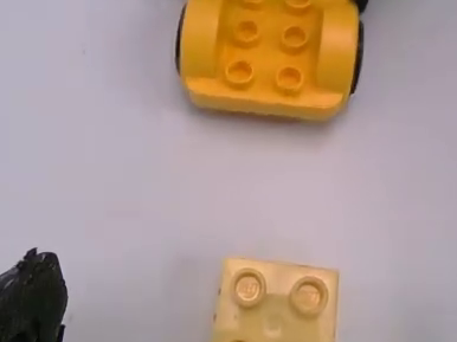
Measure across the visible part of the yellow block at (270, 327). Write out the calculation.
True size ≈ 3.0 cm
Opposite edges: (215, 323), (334, 333)
Size in pixels = √((334 − 215)² + (333 − 323)²) = 119 px
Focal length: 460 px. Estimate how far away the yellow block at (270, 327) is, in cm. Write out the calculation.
Depth = focal length × true size / size in pixels = 460 × 3.0 / 119 = 11.6 cm
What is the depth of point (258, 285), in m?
0.121
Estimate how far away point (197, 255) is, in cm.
14.5
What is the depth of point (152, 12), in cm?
18.3
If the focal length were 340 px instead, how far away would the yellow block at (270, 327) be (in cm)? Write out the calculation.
Depth = focal length × true size / size in pixels = 340 × 3.0 / 119 = 8.6 cm
